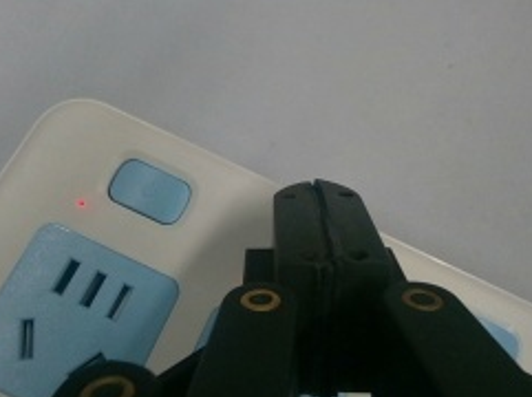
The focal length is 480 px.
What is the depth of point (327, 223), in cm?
8.8
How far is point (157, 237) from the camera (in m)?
0.11
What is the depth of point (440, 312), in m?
0.07
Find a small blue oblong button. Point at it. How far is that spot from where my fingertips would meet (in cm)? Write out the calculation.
Where the fingertips would meet: pixel (310, 223), depth ≈ 11.4 cm
Small blue oblong button: pixel (146, 188), depth ≈ 11.4 cm
Ahead = object depth − fingertip depth = 11.4 − 11.4 = 0.0 cm
Right of the fingertips ≈ -3.9 cm
Down from the fingertips ≈ -0.8 cm
Straight-line distance = √(ahead² + right² + down²) = √(0.0² + (-3.9)² + (-0.8)²) = 4.0 cm
